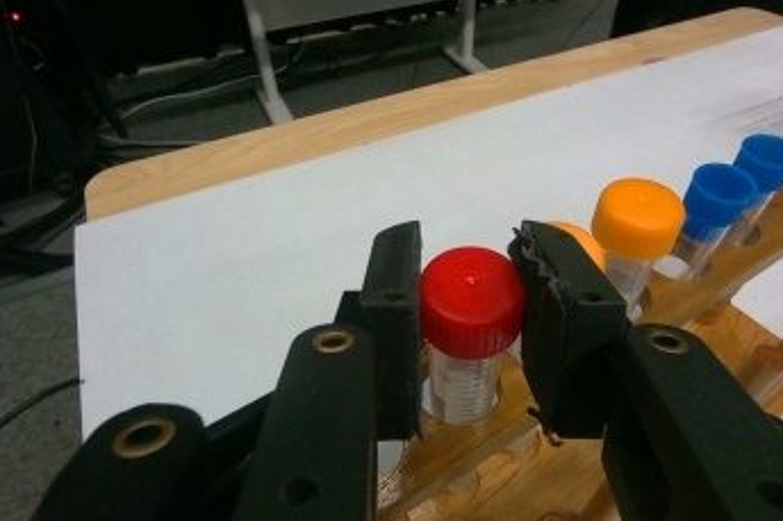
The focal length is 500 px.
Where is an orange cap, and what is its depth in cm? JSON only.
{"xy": [638, 212], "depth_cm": 12.1}
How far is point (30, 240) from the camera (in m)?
1.183
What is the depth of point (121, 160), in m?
1.452
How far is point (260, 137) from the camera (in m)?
0.424
